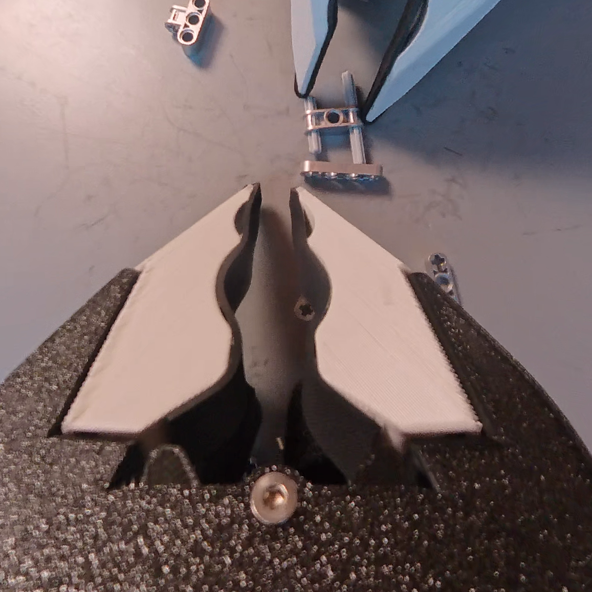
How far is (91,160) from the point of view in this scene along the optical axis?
15.2 cm

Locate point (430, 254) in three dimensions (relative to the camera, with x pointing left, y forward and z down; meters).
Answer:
(-0.051, 0.157, -0.017)

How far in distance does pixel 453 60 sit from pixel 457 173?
4.9 cm

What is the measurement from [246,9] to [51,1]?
82 mm

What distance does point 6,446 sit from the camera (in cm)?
6.4

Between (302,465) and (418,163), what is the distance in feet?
0.392

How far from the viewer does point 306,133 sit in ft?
0.513

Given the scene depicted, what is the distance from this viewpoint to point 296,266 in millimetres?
155

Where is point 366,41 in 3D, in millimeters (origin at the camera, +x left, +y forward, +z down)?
(-30, 159, -107)

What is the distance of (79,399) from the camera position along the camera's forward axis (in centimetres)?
7.0

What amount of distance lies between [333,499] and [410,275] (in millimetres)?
55

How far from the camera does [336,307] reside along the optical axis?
0.089 m

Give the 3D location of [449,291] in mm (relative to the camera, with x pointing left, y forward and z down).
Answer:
(-56, 155, -3)

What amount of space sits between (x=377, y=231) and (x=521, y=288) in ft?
0.189

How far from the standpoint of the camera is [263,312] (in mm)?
154

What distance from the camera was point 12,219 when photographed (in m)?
0.150

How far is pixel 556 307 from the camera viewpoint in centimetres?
15.9
